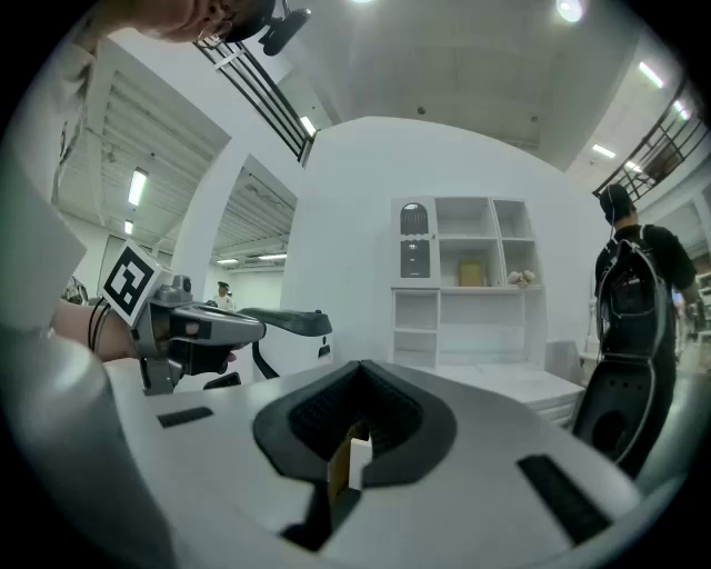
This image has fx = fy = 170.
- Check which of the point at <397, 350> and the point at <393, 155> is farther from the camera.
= point at <393, 155>
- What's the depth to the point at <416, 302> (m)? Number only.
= 1.12
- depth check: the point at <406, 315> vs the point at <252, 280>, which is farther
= point at <252, 280>
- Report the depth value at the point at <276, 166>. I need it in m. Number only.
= 1.39
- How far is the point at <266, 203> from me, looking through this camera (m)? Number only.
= 2.12
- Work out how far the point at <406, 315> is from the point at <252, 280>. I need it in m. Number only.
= 4.76
